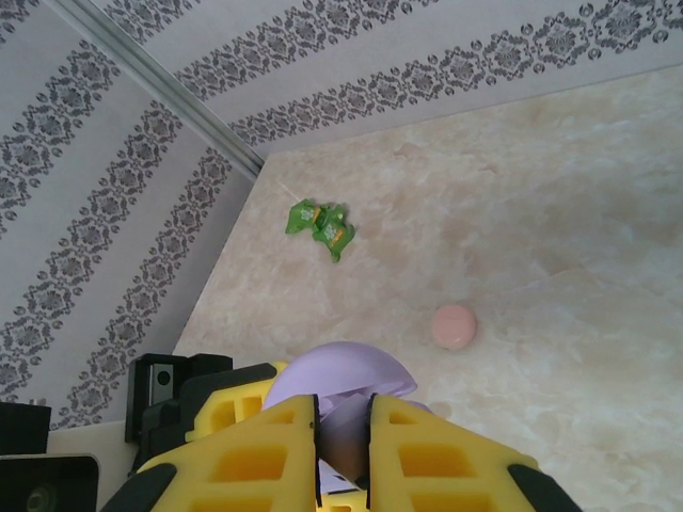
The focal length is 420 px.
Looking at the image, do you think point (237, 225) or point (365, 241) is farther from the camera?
point (237, 225)

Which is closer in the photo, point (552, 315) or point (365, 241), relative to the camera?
point (552, 315)

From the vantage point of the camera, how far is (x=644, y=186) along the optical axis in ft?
1.348

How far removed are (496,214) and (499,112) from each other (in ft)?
0.559

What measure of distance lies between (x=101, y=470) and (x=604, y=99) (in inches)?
22.86

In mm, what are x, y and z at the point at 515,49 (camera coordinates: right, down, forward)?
(211, -255, 503)

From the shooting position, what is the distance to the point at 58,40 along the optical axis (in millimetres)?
655

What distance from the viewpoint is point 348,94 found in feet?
2.178

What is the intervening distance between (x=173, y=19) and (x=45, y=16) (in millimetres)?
196

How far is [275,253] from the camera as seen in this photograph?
0.715m

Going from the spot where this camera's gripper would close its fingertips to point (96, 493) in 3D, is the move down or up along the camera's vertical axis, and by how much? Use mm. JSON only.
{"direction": "down", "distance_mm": 43}

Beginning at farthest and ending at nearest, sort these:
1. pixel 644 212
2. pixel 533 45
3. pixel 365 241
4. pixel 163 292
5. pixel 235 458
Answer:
pixel 163 292, pixel 365 241, pixel 533 45, pixel 644 212, pixel 235 458

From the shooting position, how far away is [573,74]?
1.654 ft

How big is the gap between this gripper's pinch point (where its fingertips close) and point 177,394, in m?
0.118

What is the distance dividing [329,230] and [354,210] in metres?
0.055

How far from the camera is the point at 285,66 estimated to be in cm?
65.6

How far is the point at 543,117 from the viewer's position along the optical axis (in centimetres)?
52.4

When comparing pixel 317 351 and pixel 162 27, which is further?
pixel 162 27

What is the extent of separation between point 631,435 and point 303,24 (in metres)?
0.595

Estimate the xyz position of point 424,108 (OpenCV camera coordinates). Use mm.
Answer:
(125, -231, 636)

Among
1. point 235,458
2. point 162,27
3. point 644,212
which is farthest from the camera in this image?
point 162,27

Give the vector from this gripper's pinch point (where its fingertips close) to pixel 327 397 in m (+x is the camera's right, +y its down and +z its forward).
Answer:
(-0.004, 0.001, 0.017)

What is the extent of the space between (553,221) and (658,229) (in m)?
0.094

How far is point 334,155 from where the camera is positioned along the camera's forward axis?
757 mm

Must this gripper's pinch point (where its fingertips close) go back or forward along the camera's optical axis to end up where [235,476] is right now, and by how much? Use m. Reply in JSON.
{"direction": "back", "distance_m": 0.022}

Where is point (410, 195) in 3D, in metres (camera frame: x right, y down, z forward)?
(0.097, -0.092, 0.595)

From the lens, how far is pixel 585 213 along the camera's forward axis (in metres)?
0.432
